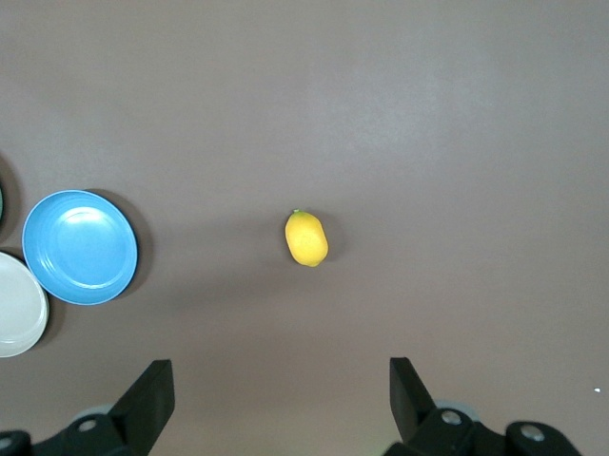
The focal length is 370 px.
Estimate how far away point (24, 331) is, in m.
0.646
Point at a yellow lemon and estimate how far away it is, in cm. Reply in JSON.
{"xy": [306, 238], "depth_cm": 54.3}
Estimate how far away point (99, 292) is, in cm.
62.6
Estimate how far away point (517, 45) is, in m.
0.531
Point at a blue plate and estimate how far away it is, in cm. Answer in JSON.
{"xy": [81, 247], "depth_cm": 61.8}
